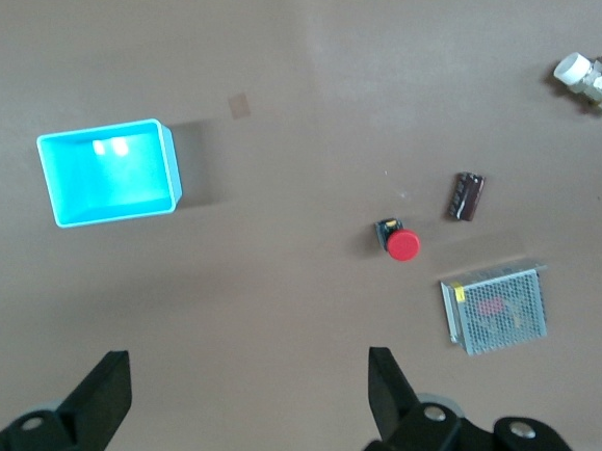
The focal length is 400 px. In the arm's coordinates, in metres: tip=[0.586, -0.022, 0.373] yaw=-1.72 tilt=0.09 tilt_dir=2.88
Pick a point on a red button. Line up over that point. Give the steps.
Red button: at (403, 243)
Spot straight below the gripper: (271, 203)
Error right in the picture ≈ 0.157 m
Error up in the picture ≈ -0.039 m
Picture right, in the arm's axes = (cos(yaw), sin(yaw)) = (cos(-1.72), sin(-1.72)) = (-0.149, -0.989)
Picture up, in the arm's axes = (-sin(yaw), cos(yaw)) = (0.989, -0.149)
Move = error right * picture right + error up * picture up = 0.157 * (-0.149, -0.989) + (-0.039) * (0.989, -0.149) = (-0.062, -0.149) m
Target = tip + move = (0.586, -0.022) + (-0.062, -0.149) = (0.524, -0.171) m
Distance to move = sqrt((-0.062)^2 + (-0.149)^2) = 0.161 m
Lined up already (within 0.02 m)? 0.161 >= 0.02, so no
